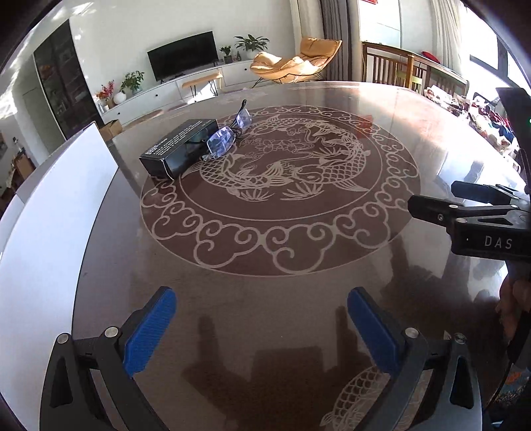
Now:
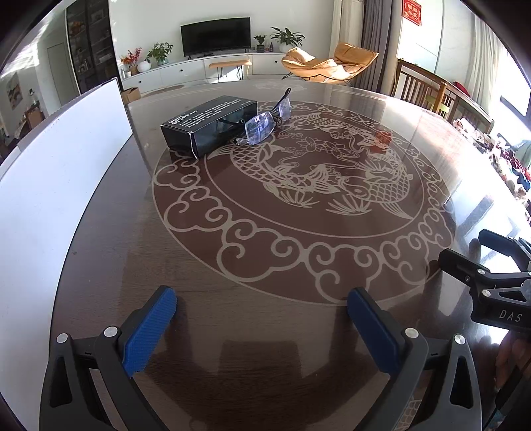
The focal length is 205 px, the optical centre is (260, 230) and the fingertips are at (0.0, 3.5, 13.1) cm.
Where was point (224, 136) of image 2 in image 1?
[193, 155]
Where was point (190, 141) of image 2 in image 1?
[164, 166]
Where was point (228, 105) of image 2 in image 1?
[191, 128]
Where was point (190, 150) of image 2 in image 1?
[165, 173]
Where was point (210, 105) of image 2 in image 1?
[177, 131]
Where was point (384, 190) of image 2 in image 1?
[337, 170]
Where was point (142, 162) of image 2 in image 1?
[131, 190]
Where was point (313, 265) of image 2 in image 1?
[269, 246]
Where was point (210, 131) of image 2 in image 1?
[180, 153]
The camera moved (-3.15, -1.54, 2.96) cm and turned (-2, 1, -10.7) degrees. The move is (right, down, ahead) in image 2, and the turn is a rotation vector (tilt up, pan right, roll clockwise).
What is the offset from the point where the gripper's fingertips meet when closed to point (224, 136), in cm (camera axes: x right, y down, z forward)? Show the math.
In image 1: (193, 155)
Lens distortion: too large to triangulate
Depth by eye: about 20.5 cm
Right of the camera: about -4.0 cm
Down from the camera: about -10.2 cm
Offset = (right, down, depth) - fingertips = (-4.0, -10.2, 20.5) - (0.0, 3.5, 13.1) = (-4.0, -13.7, 7.4) cm
Would closing now pinch that exact spot? no
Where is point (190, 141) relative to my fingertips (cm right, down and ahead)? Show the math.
In image 1: (164, 166)
Lens distortion: too large to triangulate
Depth by eye: about 17.6 cm
Right of the camera: about -6.7 cm
Down from the camera: about -8.5 cm
Offset = (right, down, depth) - fingertips = (-6.7, -8.5, 17.6) - (0.0, 3.5, 13.1) = (-6.7, -12.0, 4.5) cm
Would closing now pinch that exact spot? no
